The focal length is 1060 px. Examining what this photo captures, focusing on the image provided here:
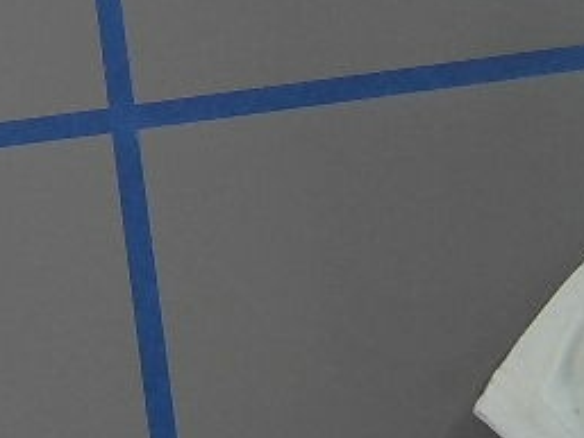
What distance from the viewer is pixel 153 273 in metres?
0.394

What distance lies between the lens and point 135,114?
1.311ft

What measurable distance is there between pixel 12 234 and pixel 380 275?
13.8 cm

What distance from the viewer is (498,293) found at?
40.6 cm

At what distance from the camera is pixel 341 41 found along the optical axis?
0.411m

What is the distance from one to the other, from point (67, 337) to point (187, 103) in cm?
9.9

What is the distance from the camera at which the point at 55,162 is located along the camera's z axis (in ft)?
1.294

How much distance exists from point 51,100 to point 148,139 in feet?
0.133

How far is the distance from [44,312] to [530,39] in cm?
21.3

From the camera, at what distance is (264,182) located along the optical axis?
15.82 inches

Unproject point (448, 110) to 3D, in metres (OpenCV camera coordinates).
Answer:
(0.059, -0.042, 0.412)

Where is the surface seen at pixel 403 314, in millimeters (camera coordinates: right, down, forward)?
(40, 35, 402)

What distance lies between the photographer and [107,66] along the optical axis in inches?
15.77

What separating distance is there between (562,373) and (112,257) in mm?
167

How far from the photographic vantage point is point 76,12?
0.402 m

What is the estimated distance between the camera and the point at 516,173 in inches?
16.23

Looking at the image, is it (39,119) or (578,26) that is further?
(578,26)

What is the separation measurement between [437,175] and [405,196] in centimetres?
1.5

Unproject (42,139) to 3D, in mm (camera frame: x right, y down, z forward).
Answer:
(-95, -30, 395)
